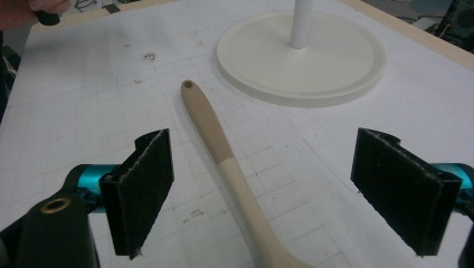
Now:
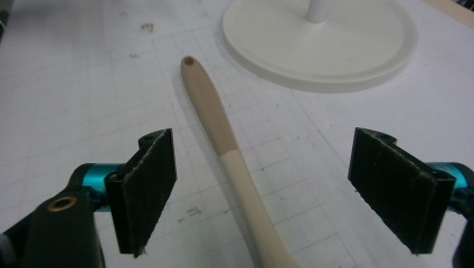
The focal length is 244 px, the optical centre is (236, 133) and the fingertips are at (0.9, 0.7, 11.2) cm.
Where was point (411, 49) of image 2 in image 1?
[381, 68]
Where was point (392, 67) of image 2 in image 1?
[366, 83]
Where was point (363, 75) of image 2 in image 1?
[341, 91]
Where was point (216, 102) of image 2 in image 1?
[213, 118]
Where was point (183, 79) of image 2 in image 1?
[184, 100]
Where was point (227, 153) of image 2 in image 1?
[224, 160]
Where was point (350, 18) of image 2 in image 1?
[328, 43]
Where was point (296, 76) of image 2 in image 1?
[283, 94]
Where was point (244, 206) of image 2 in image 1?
[242, 206]
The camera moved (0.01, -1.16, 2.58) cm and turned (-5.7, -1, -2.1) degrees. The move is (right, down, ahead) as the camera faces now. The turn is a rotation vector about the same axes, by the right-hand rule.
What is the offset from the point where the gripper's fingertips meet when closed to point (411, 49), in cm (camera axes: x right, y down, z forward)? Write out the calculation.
In image 1: (381, 68)
Lens distortion: small
Without the rotation = (381, 68) rotated by (5.7, 1, 2.1) degrees = (394, 46)
Shift in x = 394 − 411 = -17 px
Pixels from centre = 394 − 236 = 158 px
Depth = (focal length × move right − pixels from centre × move ahead) / shift = (244 × 0.01 − 158 × 2.58) / (-17) = (2.44 − 407.64) / (-17) = -405.2 / (-17) = 23.8 cm
Right of the camera ≈ 17.3 cm
Down from the camera ≈ -8.3 cm
Offset = (right, down, depth) − fingertips = (17.3, -8.3, 23.8) − (0.9, 0.7, 11.2) = (16.4, -9.0, 12.6) cm
Would the fingertips close on that exact spot? no
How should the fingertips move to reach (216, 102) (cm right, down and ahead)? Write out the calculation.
In image 1: (213, 118)
Lens distortion: small
Without the rotation = (213, 118) rotated by (5.7, 1, 2.1) degrees = (218, 93)
Shift in y = 93 − 102 = -9 px, too small to triangulate
Depth ≈ 19.8 cm
Right of the camera = (x − centre x) × depth / focal length = (216 − 236) × 19.8 / 244 = -1.6 cm
Down from the camera = (y − centre y) × depth / focal length = (102 − 133) × 19.8 / 244 = -2.5 cm
Offset = (right, down, depth) − fingertips = (-1.6, -2.5, 19.8) − (0.9, 0.7, 11.2) = (-2.5, -3.2, 8.6) cm
Would the fingertips close on that exact spot? no
